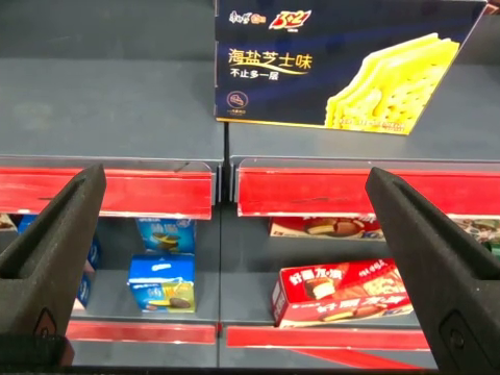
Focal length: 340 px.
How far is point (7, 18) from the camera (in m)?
0.408
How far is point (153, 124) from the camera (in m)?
0.288
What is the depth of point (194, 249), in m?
0.639
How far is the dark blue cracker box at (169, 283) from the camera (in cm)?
49.7
